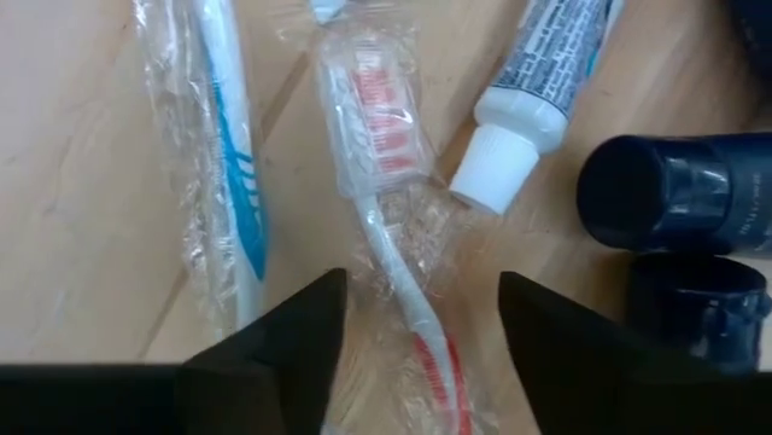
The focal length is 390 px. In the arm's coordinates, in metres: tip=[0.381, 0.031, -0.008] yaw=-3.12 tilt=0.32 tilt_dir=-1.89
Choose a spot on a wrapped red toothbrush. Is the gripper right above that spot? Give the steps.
Wrapped red toothbrush: pixel (384, 193)
Going straight down, the gripper lands at: (419, 282)
Gap right in the picture ≈ -0.011 m
Gap up in the picture ≈ 0.025 m
Picture right, in the arm's axes = (cos(yaw), sin(yaw)) = (cos(-3.12), sin(-3.12)) = (-1.000, -0.022)
Picture up, in the arm's axes = (-sin(yaw), cos(yaw)) = (0.022, -1.000)
Move = gap right × picture right + gap up × picture up = -0.011 × (-1.000, -0.022) + 0.025 × (0.022, -1.000) = (0.012, -0.025) m
New position = tip + move = (0.381, 0.031) + (0.012, -0.025) = (0.393, 0.006) m
Distance to move = √(0.012² + (-0.025)²) = 0.028 m
Lined up (within 0.02 m)? 0.028 ≥ 0.02, so no
